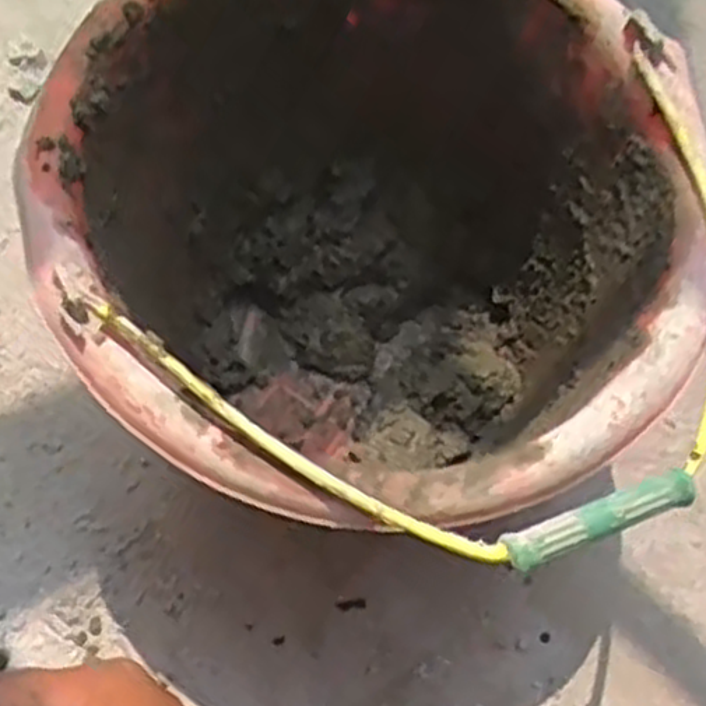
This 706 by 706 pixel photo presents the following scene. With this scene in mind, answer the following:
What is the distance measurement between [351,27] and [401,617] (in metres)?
0.304

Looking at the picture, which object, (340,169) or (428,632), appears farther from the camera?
(340,169)

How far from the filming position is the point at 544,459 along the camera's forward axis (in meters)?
0.397

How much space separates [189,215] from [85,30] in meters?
0.127

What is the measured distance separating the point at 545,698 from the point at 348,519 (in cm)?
22.4

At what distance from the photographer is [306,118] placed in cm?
59.8

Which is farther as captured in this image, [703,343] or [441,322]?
[441,322]

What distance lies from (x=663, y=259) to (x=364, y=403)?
0.218 meters

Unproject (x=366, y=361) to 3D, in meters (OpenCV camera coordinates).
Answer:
(0.008, 0.006, 0.621)

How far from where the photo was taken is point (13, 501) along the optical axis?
584 mm

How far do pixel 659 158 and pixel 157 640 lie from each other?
0.341 metres

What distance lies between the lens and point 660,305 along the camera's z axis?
433mm

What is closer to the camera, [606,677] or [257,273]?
[606,677]

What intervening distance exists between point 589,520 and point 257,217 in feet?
0.985

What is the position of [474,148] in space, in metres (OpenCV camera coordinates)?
(0.063, -0.104, 0.574)

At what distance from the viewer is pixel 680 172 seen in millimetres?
456

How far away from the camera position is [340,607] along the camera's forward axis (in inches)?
22.12

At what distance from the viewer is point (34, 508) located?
1.909 ft

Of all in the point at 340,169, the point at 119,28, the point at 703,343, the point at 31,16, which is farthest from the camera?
the point at 31,16

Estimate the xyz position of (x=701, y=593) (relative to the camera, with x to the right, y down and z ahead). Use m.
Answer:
(0.190, 0.132, 0.578)

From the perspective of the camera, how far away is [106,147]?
49.2cm

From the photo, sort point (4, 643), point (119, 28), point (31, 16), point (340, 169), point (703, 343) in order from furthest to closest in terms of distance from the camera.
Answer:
1. point (31, 16)
2. point (340, 169)
3. point (4, 643)
4. point (119, 28)
5. point (703, 343)

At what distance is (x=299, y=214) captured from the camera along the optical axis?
0.623m
